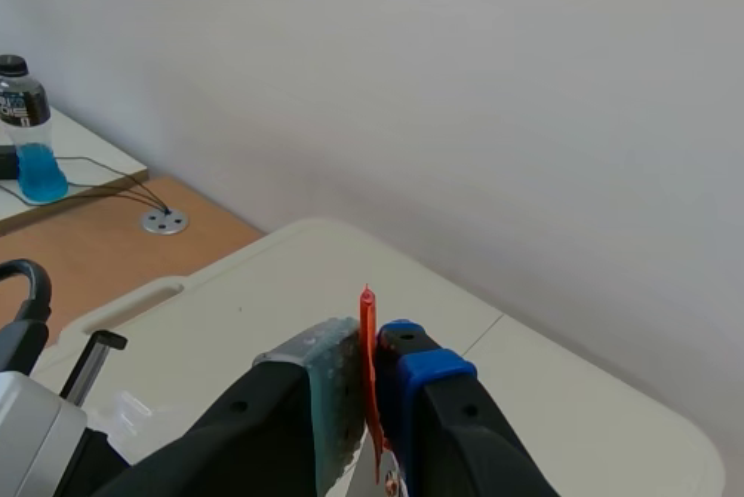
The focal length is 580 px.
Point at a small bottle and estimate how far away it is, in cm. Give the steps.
Location: (22, 107)
Opposite edges: (6, 55), (52, 201)
Size in pixels = sqrt((52 - 6)^2 + (201 - 55)^2) = 153 px
Real size ≈ 22.3 cm
Distance from the camera = focal length * real size / size in pixels = 580 * 22.3 / 153 = 84.5 cm
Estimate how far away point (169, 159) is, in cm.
106.7
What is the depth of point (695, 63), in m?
0.54
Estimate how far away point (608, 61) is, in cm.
58.4
